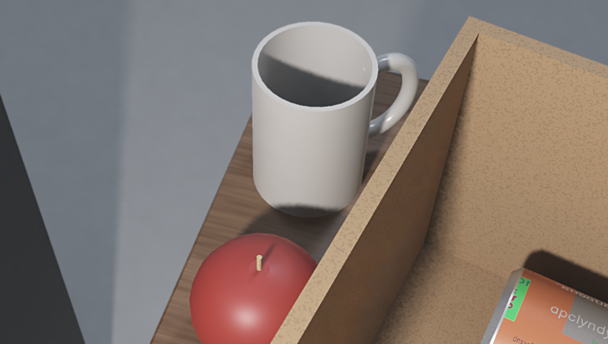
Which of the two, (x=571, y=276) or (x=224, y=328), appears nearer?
(x=224, y=328)

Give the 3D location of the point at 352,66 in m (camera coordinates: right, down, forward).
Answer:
(0.028, -0.061, 0.505)

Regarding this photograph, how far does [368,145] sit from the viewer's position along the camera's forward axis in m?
0.565

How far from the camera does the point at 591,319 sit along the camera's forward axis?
1.329 ft

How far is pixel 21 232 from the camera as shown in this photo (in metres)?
0.888

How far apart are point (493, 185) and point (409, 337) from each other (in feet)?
0.315

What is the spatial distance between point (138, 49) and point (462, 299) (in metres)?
1.431

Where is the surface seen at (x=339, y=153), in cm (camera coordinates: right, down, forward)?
(2.0, -1.1, 48.5)

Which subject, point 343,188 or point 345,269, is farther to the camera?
point 343,188

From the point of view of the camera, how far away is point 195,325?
0.438 meters

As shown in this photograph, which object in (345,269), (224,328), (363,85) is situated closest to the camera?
(345,269)

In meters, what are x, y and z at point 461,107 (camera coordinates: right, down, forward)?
(0.076, -0.031, 0.423)

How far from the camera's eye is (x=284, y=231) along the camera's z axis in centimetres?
52.1

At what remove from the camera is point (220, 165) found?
163.4cm

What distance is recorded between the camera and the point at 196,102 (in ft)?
5.679

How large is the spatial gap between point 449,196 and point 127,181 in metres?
1.197

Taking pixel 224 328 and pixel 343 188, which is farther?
pixel 343 188

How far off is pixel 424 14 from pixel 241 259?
5.131 ft

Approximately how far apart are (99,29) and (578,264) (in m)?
1.542

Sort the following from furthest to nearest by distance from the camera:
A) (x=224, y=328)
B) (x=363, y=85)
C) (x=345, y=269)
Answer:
1. (x=363, y=85)
2. (x=224, y=328)
3. (x=345, y=269)

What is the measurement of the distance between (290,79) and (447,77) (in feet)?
0.562

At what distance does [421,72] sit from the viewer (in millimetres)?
1807

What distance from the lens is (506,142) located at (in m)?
0.426
